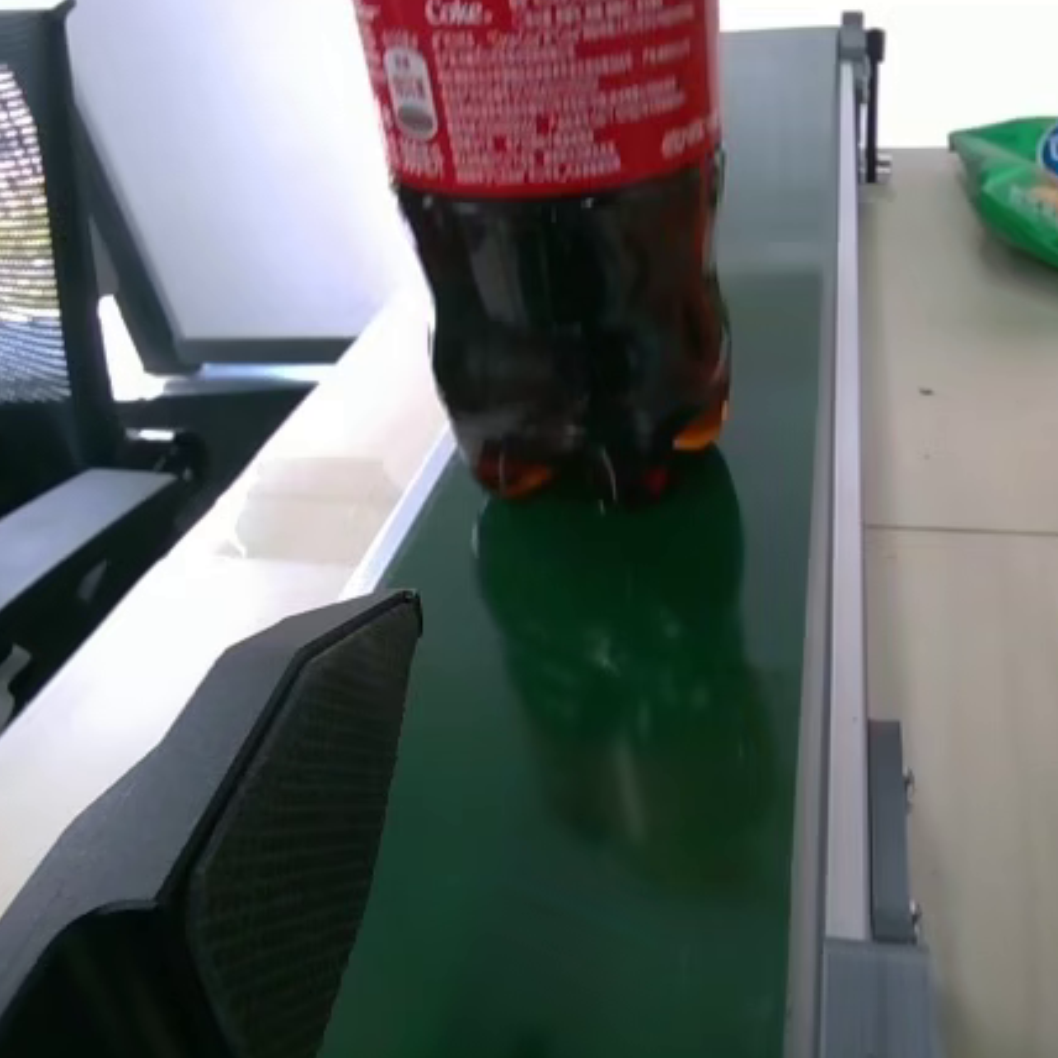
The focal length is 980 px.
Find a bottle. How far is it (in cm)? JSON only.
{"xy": [542, 60], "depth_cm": 15.2}
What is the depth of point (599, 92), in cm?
15.6
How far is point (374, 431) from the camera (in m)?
0.37
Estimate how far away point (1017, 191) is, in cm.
40.2
